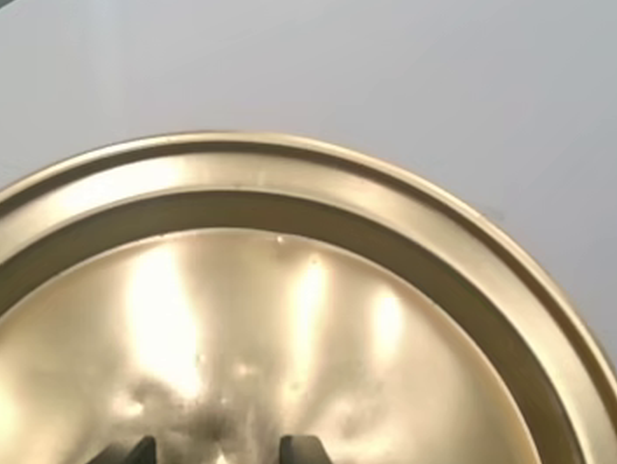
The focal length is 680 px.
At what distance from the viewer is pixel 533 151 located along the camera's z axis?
326 millimetres

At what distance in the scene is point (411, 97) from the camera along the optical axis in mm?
335

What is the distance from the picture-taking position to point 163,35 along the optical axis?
0.346 m

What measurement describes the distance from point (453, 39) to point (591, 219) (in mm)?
111

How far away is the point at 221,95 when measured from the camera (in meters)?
0.333

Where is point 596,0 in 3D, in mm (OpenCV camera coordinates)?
(144, -115, 354)

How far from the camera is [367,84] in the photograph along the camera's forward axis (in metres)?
0.336

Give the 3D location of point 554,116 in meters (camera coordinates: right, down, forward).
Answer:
(0.117, -0.054, 0.333)

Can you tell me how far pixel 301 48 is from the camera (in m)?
0.343

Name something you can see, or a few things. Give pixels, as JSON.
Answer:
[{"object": "round gold lid", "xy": [420, 386]}]

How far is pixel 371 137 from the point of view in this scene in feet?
1.076

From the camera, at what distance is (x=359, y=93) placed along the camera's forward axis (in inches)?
13.18
